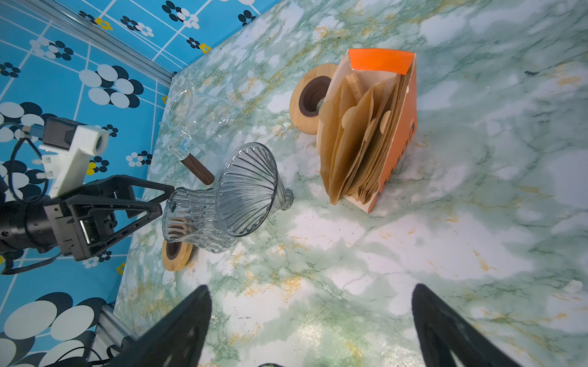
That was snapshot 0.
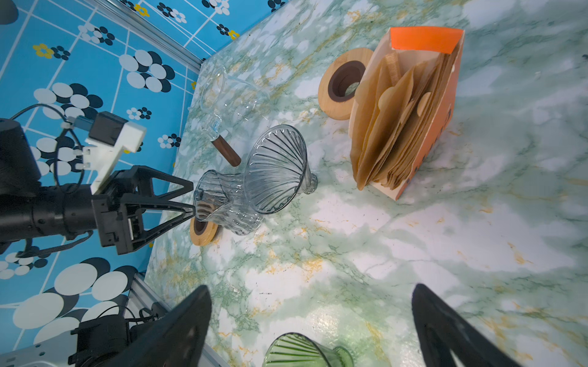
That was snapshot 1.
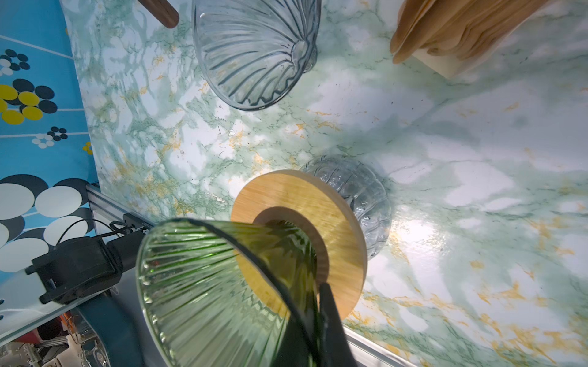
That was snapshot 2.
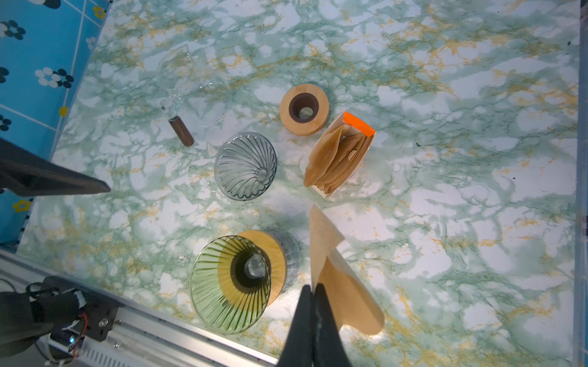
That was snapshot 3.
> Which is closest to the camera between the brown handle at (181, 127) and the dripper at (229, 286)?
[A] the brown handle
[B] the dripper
B
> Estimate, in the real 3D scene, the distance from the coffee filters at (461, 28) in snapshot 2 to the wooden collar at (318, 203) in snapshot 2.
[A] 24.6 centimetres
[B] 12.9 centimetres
B
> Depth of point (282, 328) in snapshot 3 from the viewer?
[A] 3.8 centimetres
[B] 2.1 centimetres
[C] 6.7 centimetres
C
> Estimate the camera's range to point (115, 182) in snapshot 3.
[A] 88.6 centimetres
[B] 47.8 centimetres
B
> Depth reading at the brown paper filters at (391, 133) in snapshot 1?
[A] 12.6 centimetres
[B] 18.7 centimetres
B
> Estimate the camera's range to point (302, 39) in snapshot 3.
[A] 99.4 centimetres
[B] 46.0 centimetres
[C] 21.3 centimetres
B
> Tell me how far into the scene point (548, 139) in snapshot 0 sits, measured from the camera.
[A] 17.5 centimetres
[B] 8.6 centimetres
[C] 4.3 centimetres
A
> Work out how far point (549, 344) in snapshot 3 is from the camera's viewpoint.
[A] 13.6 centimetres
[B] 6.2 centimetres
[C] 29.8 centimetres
C
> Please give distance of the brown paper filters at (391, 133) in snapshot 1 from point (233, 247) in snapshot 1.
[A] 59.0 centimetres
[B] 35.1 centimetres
B
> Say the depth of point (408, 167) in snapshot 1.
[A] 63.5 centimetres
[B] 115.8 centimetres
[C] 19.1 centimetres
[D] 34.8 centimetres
C
